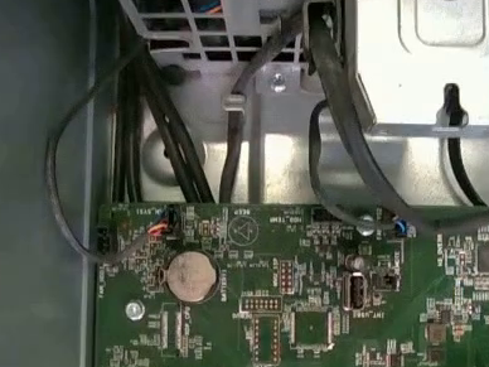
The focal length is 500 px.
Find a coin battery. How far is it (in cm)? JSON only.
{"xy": [192, 279], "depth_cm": 19.9}
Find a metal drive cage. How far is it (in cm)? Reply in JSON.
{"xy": [451, 29], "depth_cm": 12.7}
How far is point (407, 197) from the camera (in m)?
0.221
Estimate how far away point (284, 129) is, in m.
0.223
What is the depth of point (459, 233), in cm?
20.7
